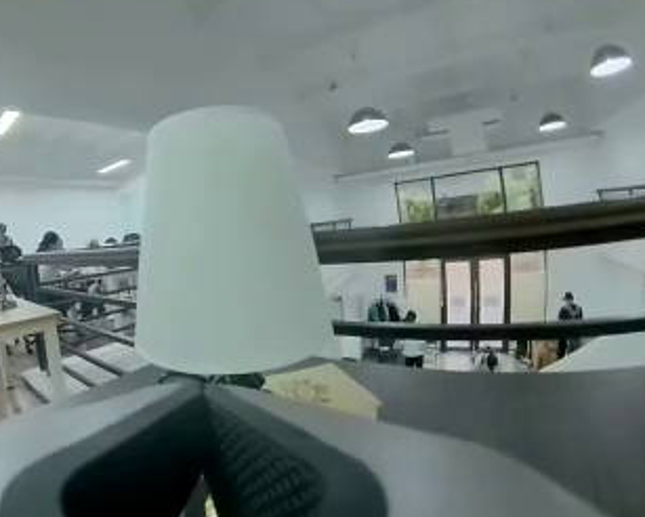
the surface at (335, 251) distance from viewpoint (millimeters): 718
depth reading for the surface at (49, 64) (millimeters): 1415
the surface at (366, 368) distance from the surface at (7, 5) (millimeters): 2849
farther of the surface at (112, 9) and the surface at (7, 5): surface at (112, 9)
the surface at (465, 236) distance from viewpoint (millimeters): 622
the surface at (91, 22) depth from viewpoint (millimeters): 1624
